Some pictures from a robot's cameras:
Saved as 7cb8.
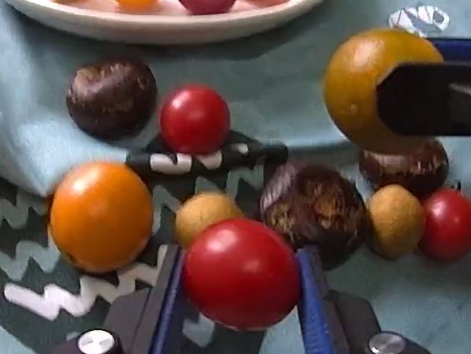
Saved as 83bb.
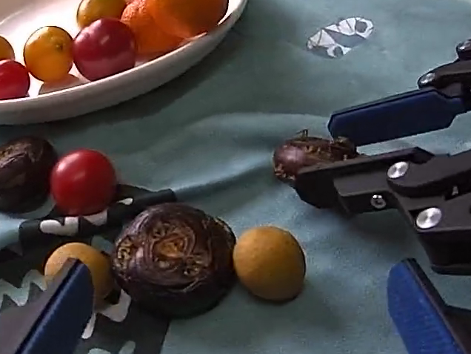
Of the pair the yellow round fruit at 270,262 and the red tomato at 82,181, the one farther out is the red tomato.
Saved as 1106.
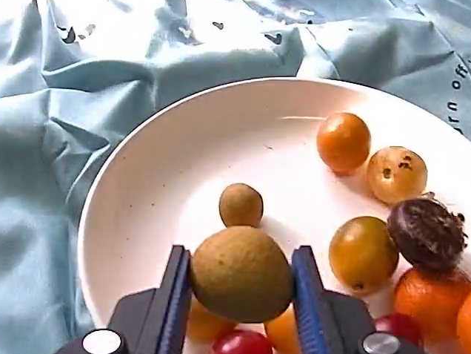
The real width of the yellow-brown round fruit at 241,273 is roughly 26 millimeters.
